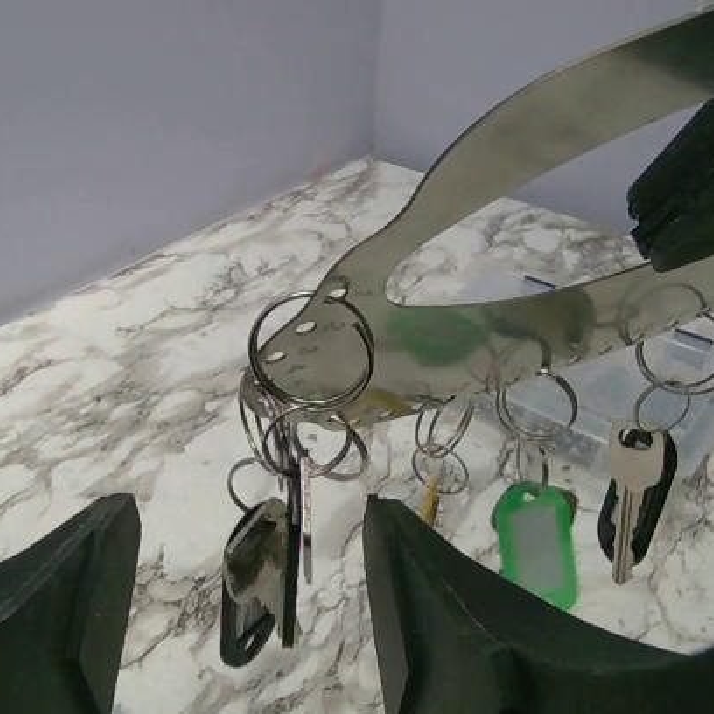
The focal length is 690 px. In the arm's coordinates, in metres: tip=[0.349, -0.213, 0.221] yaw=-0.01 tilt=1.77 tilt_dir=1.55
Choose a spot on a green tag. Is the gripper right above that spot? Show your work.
Green tag: pixel (532, 517)
Going straight down, the gripper lands at: (251, 547)
Gap right in the picture ≈ 0.084 m
Gap up in the picture ≈ 0.040 m
Picture right, in the arm's axes = (cos(yaw), sin(yaw)) = (cos(-0.01), sin(-0.01)) = (1.000, -0.010)
Picture up, in the arm's axes = (-sin(yaw), cos(yaw)) = (0.010, 1.000)
Move = gap right · picture right + gap up · picture up = 0.084 · (1.000, -0.010) + 0.040 · (0.010, 1.000) = (0.084, 0.039) m
Goal = tip + move = (0.349, -0.213) + (0.084, 0.039) = (0.433, -0.174) m
Length of the move = √(0.084² + 0.039²) = 0.093 m
Lined up (within 0.02 m)? 0.093 ≥ 0.02, so no
